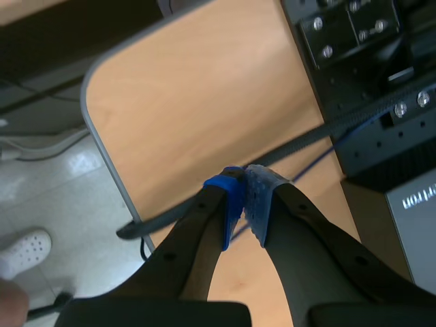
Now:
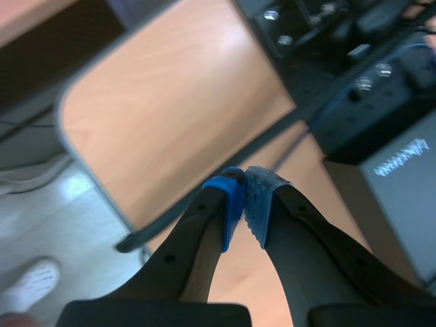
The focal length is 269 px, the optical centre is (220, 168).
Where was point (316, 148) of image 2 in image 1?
[337, 167]
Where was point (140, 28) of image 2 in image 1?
[181, 15]
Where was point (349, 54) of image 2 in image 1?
[390, 77]
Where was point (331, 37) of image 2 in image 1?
[375, 57]
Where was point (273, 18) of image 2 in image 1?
[317, 27]
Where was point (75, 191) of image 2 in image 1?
[81, 168]
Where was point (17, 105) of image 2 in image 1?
[41, 73]
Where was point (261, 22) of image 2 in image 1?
[305, 29]
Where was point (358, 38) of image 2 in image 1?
[404, 62]
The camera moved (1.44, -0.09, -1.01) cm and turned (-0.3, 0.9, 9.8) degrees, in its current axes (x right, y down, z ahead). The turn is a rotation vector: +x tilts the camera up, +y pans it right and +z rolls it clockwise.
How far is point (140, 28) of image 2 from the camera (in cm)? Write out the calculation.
Match in image 1: (181, 15)
Lens distortion: small
Without the rotation = (181, 15) rotated by (0.3, -0.9, -9.8) degrees = (151, 22)
Parallax in x = 151 − 140 = 11 px
Pixels from centre = 151 − 220 = -69 px
Depth = (focal length × move right − pixels from centre × move ahead) / parallax = (269 × 1.44 − (-69) × (-1.01)) / 11 = (387.36 − 69.69) / 11 = 317.67 / 11 = 28.9 cm
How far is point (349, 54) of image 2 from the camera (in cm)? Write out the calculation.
Match in image 1: (390, 77)
Lens distortion: small
Without the rotation = (390, 77) rotated by (0.3, -0.9, -9.8) degrees = (367, 49)
Parallax in x = 367 − 349 = 18 px
Pixels from centre = 367 − 220 = 147 px
Depth = (focal length × move right − pixels from centre × move ahead) / parallax = (269 × 1.44 − 147 × (-1.01)) / 18 = (387.36 − (-148.47)) / 18 = 535.83 / 18 = 29.8 cm
